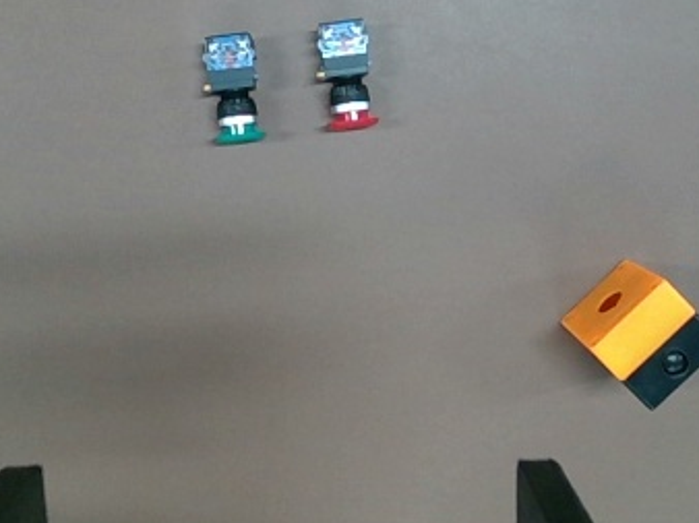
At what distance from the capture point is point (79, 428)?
2.129ft

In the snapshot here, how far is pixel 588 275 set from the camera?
2.083 feet

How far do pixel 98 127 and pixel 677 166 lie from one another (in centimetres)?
44.7

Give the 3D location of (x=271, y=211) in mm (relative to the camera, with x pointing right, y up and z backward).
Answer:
(-60, 39, -618)

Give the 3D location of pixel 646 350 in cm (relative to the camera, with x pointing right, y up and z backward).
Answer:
(20.5, -6.1, -56.5)

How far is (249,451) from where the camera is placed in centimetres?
65.8

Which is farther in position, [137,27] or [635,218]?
[635,218]

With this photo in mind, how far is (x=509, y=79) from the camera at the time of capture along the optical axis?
1.975ft

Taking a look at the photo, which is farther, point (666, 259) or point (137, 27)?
point (666, 259)

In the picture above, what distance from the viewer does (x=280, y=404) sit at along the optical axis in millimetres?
650

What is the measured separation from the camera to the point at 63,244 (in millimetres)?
618

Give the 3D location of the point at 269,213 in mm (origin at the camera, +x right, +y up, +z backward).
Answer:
(-62, 38, -618)

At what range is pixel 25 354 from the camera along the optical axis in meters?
0.635

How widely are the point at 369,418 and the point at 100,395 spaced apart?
0.215 m

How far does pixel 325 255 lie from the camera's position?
626mm

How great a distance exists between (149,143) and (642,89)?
379mm

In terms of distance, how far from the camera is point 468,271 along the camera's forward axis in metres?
0.632

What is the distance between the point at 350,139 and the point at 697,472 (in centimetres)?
39.3

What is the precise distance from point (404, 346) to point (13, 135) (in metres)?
0.344

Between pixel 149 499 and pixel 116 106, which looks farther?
pixel 149 499

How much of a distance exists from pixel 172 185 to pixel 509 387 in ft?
1.018
